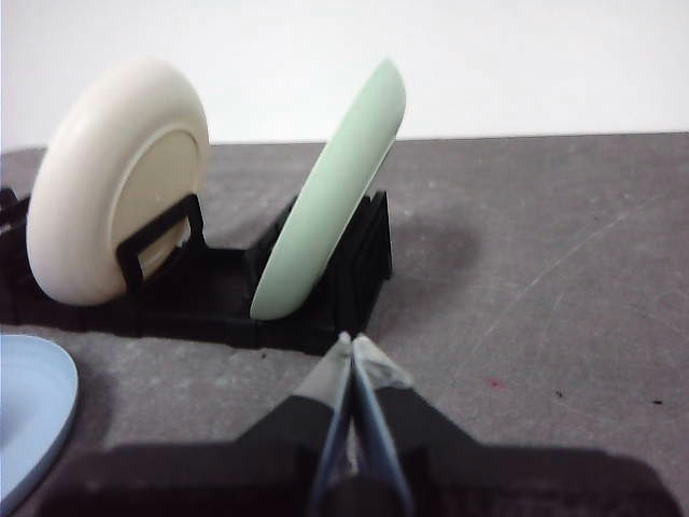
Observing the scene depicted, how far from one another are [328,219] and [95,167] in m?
0.156

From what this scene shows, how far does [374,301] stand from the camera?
0.386m

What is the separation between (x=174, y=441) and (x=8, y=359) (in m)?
0.158

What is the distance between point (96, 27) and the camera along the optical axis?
2.683 ft

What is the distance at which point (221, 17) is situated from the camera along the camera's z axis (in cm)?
76.5

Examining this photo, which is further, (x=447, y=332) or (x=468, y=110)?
(x=468, y=110)

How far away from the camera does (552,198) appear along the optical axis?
53.2 centimetres

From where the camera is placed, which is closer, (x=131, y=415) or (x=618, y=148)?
(x=131, y=415)

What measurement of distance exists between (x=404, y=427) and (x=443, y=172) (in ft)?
1.895

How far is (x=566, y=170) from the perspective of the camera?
0.596 meters

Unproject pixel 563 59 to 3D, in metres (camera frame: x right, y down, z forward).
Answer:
(0.293, -0.275, 0.681)

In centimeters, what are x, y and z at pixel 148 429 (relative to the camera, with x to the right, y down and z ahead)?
(-12.6, 10.6, 30.0)

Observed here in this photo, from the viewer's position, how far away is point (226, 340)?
36.2 centimetres

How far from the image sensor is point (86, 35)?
0.828 metres

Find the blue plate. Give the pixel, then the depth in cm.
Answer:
(33, 415), 31.2 cm

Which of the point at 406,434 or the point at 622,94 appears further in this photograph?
the point at 622,94

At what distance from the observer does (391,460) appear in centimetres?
7.8

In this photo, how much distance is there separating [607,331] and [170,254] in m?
0.356
